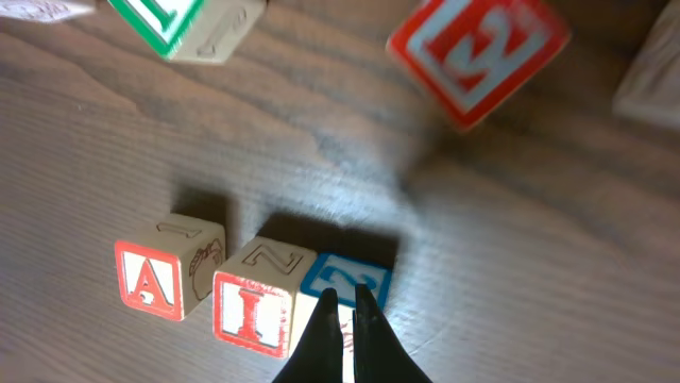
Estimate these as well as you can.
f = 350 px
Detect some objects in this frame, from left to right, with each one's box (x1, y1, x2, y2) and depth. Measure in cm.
- wooden alphabet block: [109, 0, 267, 64]; 10.3 cm
- wooden alphabet block: [115, 214, 225, 321]; 12.6 cm
- wooden alphabet block: [214, 237, 317, 357]; 11.7 cm
- wooden alphabet block: [290, 254, 391, 383]; 12.7 cm
- wooden alphabet block: [387, 0, 570, 132]; 8.0 cm
- wooden alphabet block: [614, 0, 680, 128]; 8.5 cm

